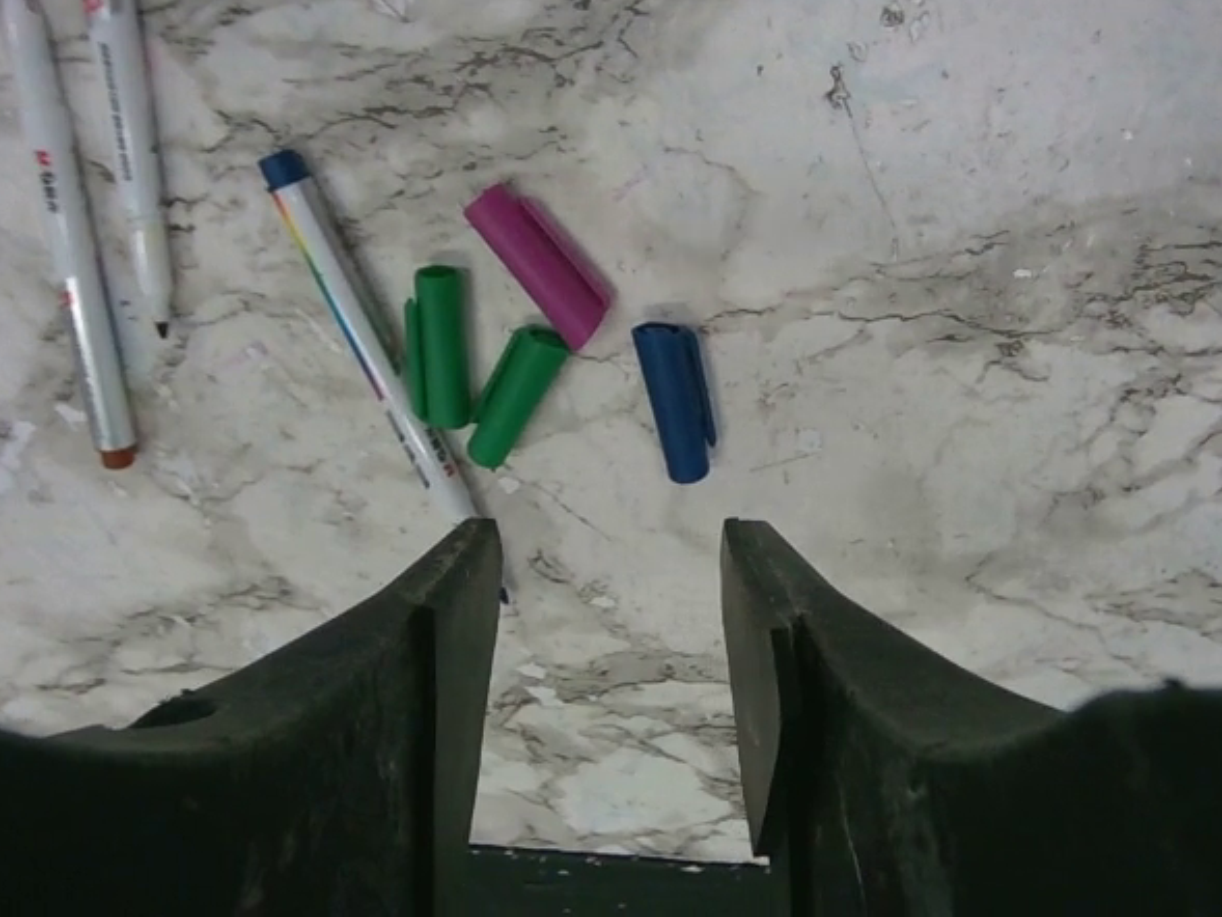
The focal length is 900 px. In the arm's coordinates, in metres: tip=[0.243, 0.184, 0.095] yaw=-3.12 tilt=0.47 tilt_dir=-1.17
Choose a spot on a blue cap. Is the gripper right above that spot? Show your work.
Blue cap: pixel (669, 347)
Going straight down, the gripper lands at: (678, 372)
Offset right in the image ~ -0.003 m
Offset up in the image ~ 0.006 m
Image right, in the arm's axes = (cos(yaw), sin(yaw)) = (cos(-3.12), sin(-3.12)) = (-1.000, -0.022)
Image up, in the arm's axes = (-sin(yaw), cos(yaw)) = (0.022, -1.000)
Move = offset right * image right + offset up * image up = -0.003 * (-1.000, -0.022) + 0.006 * (0.022, -1.000) = (0.003, -0.006) m
Target = tip + move = (0.243, 0.184) + (0.003, -0.006) = (0.246, 0.178) m
Distance to move = sqrt(0.003**2 + (-0.006)**2) = 0.007 m
Lined up (within 0.02 m)? 0.007 < 0.02, so yes
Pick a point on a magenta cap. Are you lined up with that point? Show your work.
Magenta cap: pixel (521, 233)
Going straight down, the gripper lands at: (678, 372)
Offset right in the image ~ -0.036 m
Offset up in the image ~ 0.032 m
Image right, in the arm's axes = (cos(yaw), sin(yaw)) = (cos(-3.12), sin(-3.12)) = (-1.000, -0.022)
Image up, in the arm's axes = (-sin(yaw), cos(yaw)) = (0.022, -1.000)
Move = offset right * image right + offset up * image up = -0.036 * (-1.000, -0.022) + 0.032 * (0.022, -1.000) = (0.037, -0.031) m
Target = tip + move = (0.243, 0.184) + (0.037, -0.031) = (0.280, 0.153) m
Distance to move = sqrt(0.037**2 + (-0.031)**2) = 0.048 m
Lined up (within 0.02 m)? 0.048 >= 0.02, so no
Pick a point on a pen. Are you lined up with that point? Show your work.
Pen: pixel (28, 30)
Going straight down, the gripper lands at: (678, 372)
Offset right in the image ~ -0.152 m
Offset up in the image ~ 0.075 m
Image right, in the arm's axes = (cos(yaw), sin(yaw)) = (cos(-3.12), sin(-3.12)) = (-1.000, -0.022)
Image up, in the arm's axes = (-sin(yaw), cos(yaw)) = (0.022, -1.000)
Move = offset right * image right + offset up * image up = -0.152 * (-1.000, -0.022) + 0.075 * (0.022, -1.000) = (0.154, -0.072) m
Target = tip + move = (0.243, 0.184) + (0.154, -0.072) = (0.397, 0.112) m
Distance to move = sqrt(0.154**2 + (-0.072)**2) = 0.170 m
Lined up (within 0.02 m)? 0.170 >= 0.02, so no
